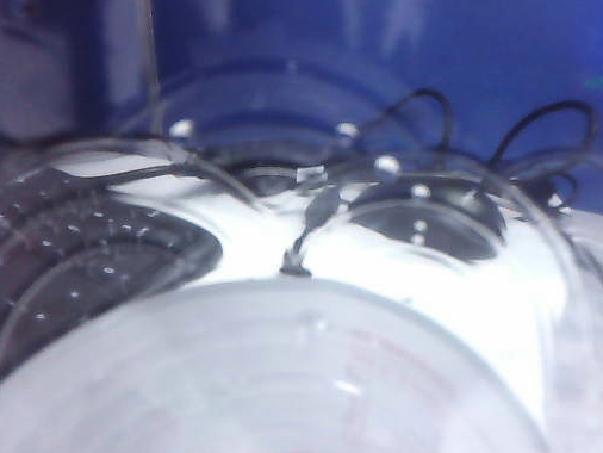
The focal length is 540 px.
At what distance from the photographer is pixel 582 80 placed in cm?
49.7

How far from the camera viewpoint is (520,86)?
51.2 centimetres

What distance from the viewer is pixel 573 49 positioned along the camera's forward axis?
1.606ft

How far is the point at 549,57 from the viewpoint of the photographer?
19.58 inches
